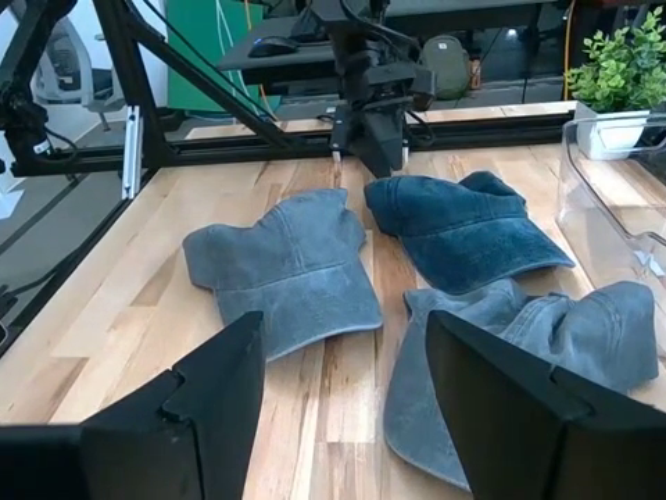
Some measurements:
Which one is less deep in the scene, the surface at (215,456) or the surface at (403,315)? -> The surface at (215,456) is in front.
the surface at (300,224) further from lens than the surface at (482,161)
Return a boolean. -> false
Out of the surface at (562,153) and the surface at (249,79), which one is the farther away? -> The surface at (249,79), by depth.
